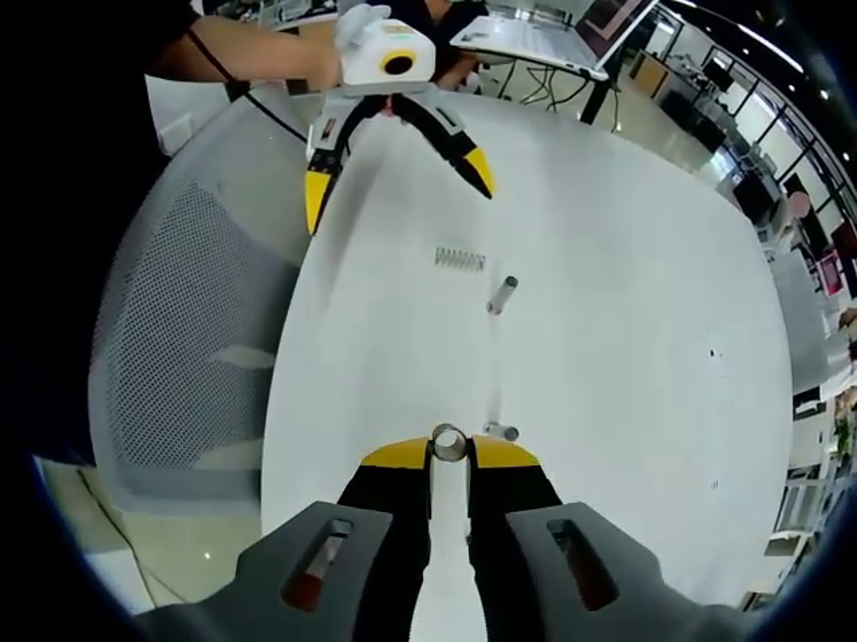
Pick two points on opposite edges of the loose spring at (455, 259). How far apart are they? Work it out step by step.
Physical size ~ 5.3 cm
Edges: (436, 256), (485, 264)
Size in the image = sqrt((485 - 436)**2 + (264 - 256)**2) = 50 px
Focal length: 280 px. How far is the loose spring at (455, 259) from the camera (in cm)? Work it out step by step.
Depth = focal length * physical size / size in the image = 280 * 5.3 / 50 = 29.7 cm
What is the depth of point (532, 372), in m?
0.262
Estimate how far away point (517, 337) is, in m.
0.273
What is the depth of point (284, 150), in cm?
25.6
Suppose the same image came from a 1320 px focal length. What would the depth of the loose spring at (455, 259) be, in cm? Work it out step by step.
Depth = focal length * physical size / size in the image = 1320 * 5.3 / 50 = 139.9 cm
